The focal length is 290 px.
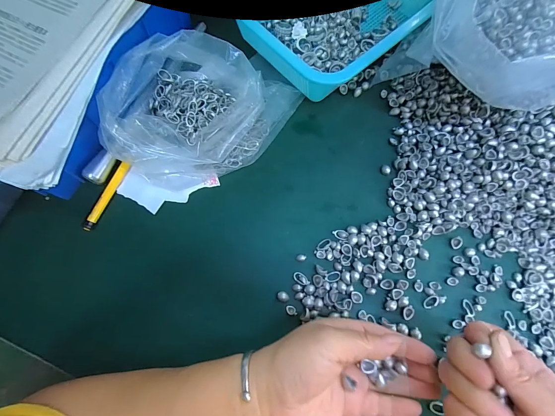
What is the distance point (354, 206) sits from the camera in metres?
0.32

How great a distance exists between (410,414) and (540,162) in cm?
27.2

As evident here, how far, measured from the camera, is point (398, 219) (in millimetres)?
310

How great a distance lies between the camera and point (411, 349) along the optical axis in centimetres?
23.0

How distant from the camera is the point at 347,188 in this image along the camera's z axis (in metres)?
0.32

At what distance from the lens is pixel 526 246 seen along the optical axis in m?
0.30

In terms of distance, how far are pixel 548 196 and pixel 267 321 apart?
1.035 feet

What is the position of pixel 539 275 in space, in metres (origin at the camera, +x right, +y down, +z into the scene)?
(0.266, 0.069, 0.294)

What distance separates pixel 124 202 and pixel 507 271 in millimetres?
406

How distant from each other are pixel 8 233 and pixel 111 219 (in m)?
0.10

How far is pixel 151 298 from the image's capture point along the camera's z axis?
298 mm

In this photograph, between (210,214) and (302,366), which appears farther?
(210,214)

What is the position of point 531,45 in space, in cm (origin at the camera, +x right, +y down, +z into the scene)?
(25.0, -16.0, 28.4)

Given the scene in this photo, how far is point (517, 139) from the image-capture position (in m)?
0.29

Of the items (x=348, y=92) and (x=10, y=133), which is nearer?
(x=10, y=133)

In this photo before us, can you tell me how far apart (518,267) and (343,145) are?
22.4cm

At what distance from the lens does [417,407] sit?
0.22m

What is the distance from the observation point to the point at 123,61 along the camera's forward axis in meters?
0.27

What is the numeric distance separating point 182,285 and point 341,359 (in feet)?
0.59

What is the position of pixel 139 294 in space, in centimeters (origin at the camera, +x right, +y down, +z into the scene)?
(-14.2, 8.9, 29.7)

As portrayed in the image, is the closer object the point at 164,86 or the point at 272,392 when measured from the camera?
the point at 272,392
